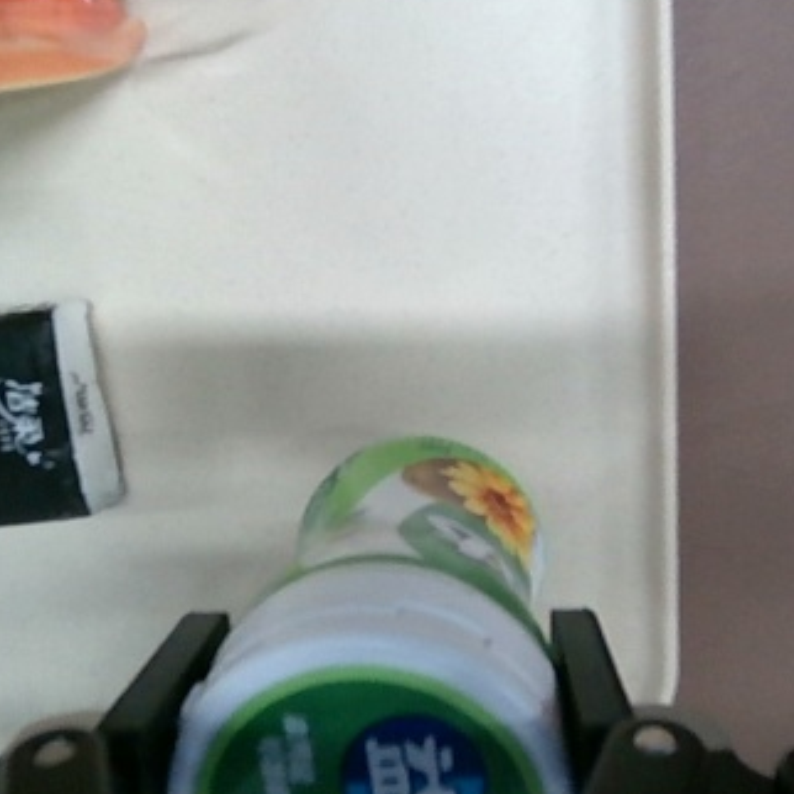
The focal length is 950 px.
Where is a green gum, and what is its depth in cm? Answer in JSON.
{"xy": [398, 701], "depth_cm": 11.3}
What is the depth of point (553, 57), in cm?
24.2
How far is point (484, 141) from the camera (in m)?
0.25
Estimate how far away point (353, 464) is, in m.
0.19
